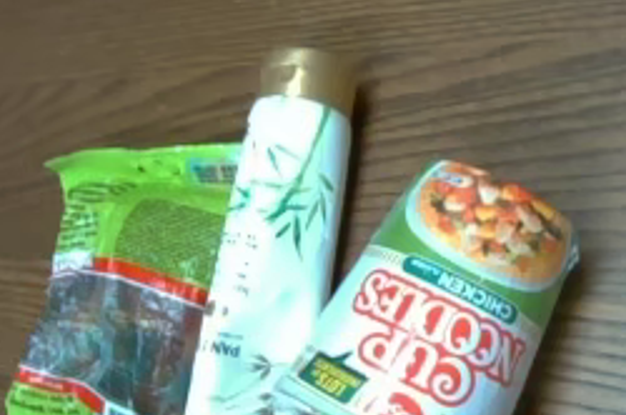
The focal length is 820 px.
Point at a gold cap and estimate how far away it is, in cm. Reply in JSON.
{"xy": [306, 73], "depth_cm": 37.9}
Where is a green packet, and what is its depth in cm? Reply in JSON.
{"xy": [106, 368], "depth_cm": 42.1}
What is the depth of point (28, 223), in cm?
52.2
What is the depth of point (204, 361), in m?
0.360
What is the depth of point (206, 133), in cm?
46.3
